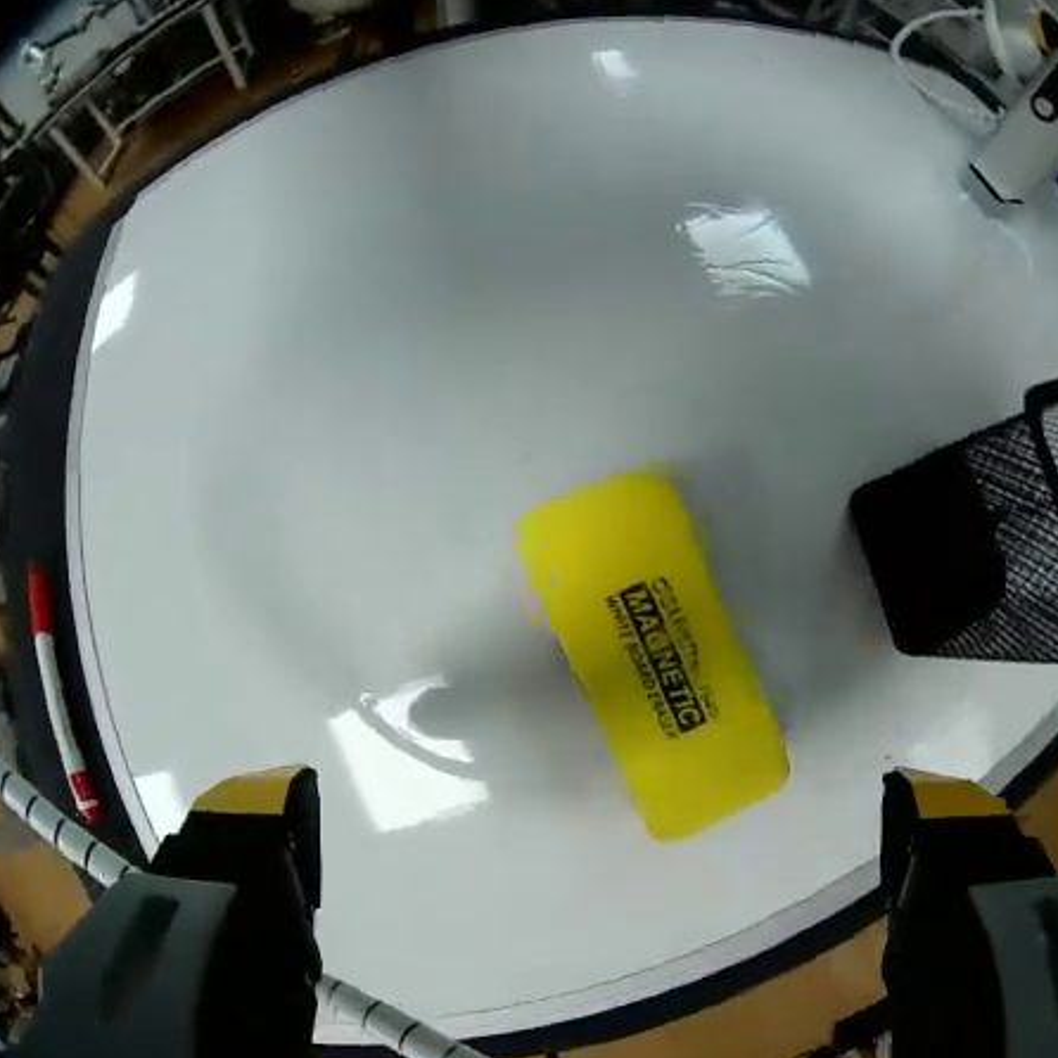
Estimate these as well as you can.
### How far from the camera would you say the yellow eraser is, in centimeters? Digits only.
14.2

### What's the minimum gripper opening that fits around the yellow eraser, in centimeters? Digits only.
4.6

